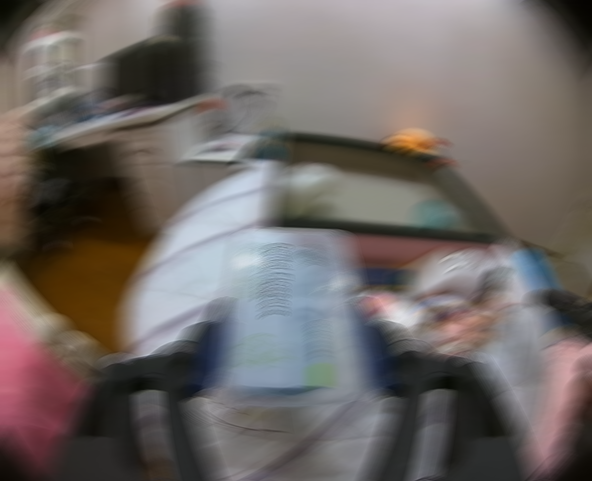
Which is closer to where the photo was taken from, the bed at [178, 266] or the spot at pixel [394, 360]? Looks like the spot at pixel [394, 360].
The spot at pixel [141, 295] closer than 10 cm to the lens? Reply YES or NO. NO
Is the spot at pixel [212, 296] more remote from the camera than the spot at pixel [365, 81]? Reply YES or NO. NO
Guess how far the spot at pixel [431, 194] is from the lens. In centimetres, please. Estimated at 34.6 cm.
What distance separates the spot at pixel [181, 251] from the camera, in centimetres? Maybe 21.0 cm.
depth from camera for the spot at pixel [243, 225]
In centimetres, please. Looks like 24.8 cm.
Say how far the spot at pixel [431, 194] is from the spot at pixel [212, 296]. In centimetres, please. They're about 38.3 cm apart.
